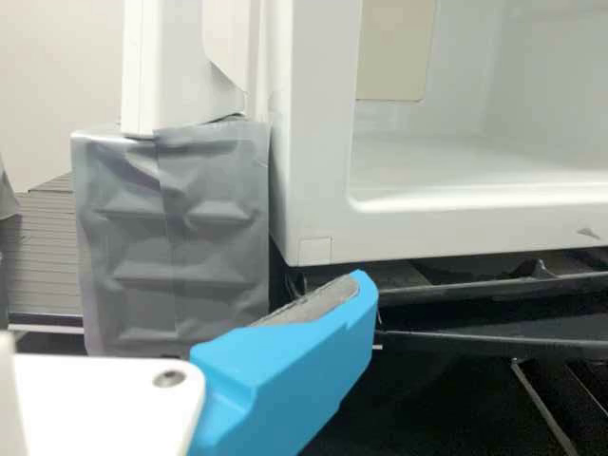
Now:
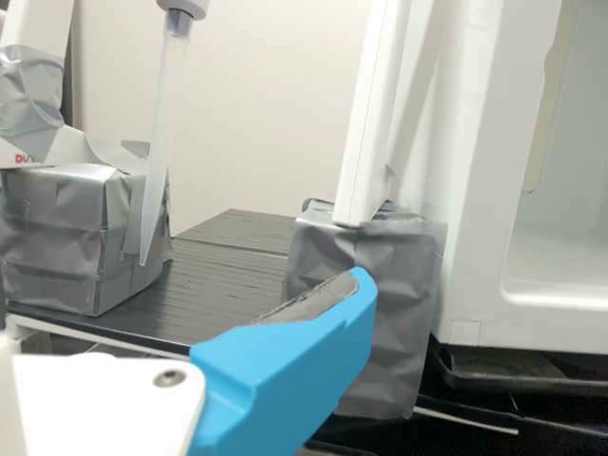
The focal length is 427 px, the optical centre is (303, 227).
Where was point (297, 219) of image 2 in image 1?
[74, 134]
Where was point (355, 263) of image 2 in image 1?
[163, 186]
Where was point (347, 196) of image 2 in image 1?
[133, 97]
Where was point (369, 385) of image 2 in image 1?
[212, 325]
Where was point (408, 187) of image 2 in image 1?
[259, 96]
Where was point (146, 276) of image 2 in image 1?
out of view
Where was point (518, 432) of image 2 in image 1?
[382, 347]
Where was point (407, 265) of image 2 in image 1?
[226, 180]
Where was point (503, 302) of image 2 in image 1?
[353, 213]
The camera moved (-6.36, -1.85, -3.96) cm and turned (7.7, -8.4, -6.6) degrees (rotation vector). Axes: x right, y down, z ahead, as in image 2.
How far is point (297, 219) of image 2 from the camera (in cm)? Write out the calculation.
In image 1: (74, 134)
Lens distortion: small
Corrected for the turn = (74, 134) rotated by (-7.7, 8.4, 6.6) degrees = (161, 177)
Parallax in x = 161 - 297 = -136 px
Pixels from centre = 161 - 303 = -142 px
Depth = (focal length × move right - pixels from centre × move ahead) / parallax = (427 × (-6.36) - (-142) × (-3.96)) / (-136) = (-2715.72 - 562.32) / (-136) = -3278.04 / (-136) = 24.1 cm
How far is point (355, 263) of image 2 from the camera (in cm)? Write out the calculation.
In image 1: (163, 186)
Lens distortion: small
Corrected for the turn = (163, 186) rotated by (-7.7, 8.4, 6.6) degrees = (232, 232)
Parallax in x = 232 - 355 = -123 px
Pixels from centre = 232 - 303 = -71 px
Depth = (focal length × move right - pixels from centre × move ahead) / parallax = (427 × (-6.36) - (-71) × (-3.96)) / (-123) = (-2715.72 - 281.16) / (-123) = -2996.88 / (-123) = 24.4 cm
